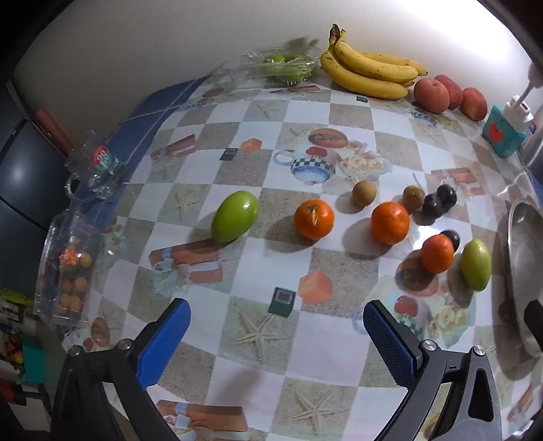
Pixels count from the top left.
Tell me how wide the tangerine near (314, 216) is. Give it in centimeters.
3.6 centimeters.
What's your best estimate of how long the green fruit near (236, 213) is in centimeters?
5.5 centimeters.
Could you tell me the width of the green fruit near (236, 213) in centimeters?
3.5 centimeters.
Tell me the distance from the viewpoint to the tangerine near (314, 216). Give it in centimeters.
17.2 centimeters.
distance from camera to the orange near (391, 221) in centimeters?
15.9 centimeters.
